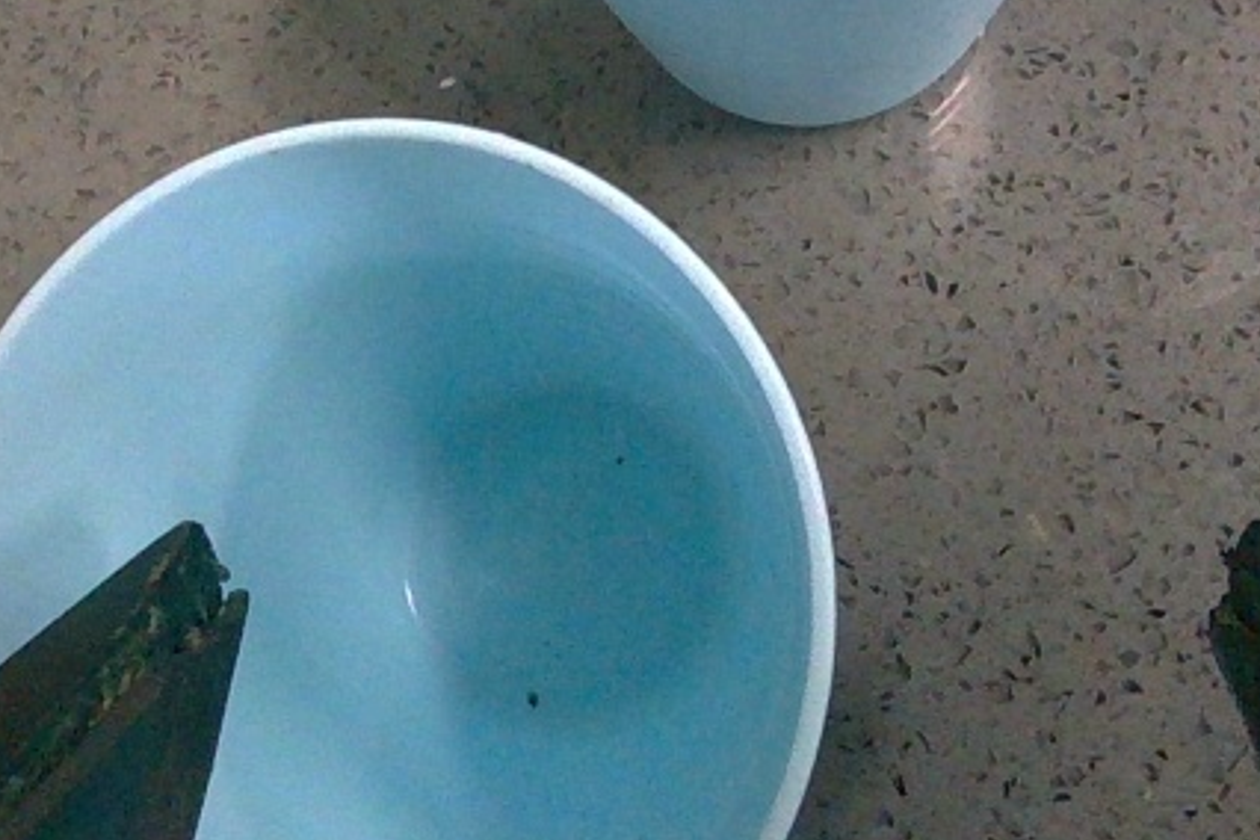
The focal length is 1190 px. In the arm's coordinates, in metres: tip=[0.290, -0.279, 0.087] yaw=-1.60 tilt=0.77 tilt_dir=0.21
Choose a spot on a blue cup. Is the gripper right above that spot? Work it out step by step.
Blue cup: pixel (483, 439)
Spot straight below the gripper: (759, 549)
Error right in the picture ≈ -0.039 m
Error up in the picture ≈ 0.015 m
Picture right, in the arm's axes = (cos(yaw), sin(yaw)) = (cos(-1.60), sin(-1.60)) = (-0.029, -1.000)
Picture up, in the arm's axes = (-sin(yaw), cos(yaw)) = (1.000, -0.029)
Move = error right × picture right + error up × picture up = -0.039 × (-0.029, -1.000) + 0.015 × (1.000, -0.029) = (0.016, 0.039) m
Target = tip + move = (0.290, -0.279) + (0.016, 0.039) = (0.306, -0.240) m
Length of the move = √(0.016² + 0.039²) = 0.042 m
Lined up (within 0.02 m)? 0.042 ≥ 0.02, so no
